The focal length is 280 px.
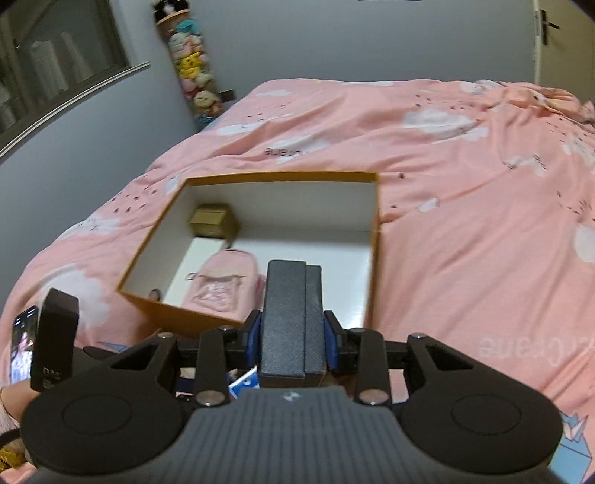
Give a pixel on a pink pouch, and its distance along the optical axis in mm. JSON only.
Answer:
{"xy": [224, 286], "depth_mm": 334}

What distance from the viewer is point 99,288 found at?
319mm

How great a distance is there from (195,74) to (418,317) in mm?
2147

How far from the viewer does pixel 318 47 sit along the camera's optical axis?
4.915 feet

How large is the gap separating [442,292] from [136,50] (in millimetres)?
2130

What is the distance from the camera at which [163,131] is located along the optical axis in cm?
170.3

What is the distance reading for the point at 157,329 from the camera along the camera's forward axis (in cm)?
36.5

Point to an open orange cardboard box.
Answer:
(376, 238)

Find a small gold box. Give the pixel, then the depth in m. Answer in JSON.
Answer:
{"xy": [211, 220], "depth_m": 0.413}

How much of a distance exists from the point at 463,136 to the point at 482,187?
0.811 feet

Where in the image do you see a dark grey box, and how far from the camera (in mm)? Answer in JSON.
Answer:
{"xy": [292, 316], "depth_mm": 122}

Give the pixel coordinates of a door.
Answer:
(565, 41)

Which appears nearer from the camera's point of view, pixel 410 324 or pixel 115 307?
pixel 410 324

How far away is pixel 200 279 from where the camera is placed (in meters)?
0.340

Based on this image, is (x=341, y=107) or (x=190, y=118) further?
(x=190, y=118)

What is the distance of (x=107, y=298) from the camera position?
0.317 m

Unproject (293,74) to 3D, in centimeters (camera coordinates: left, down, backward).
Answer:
(1.5, -127.2, -169.4)

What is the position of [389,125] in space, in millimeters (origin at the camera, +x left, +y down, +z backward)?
(-222, -297, -575)

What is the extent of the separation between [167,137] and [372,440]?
7.045 ft

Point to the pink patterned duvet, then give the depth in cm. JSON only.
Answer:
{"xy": [465, 178], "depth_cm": 43.4}

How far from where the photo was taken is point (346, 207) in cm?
37.6

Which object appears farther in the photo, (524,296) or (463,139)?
(463,139)

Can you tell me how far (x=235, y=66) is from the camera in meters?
1.724
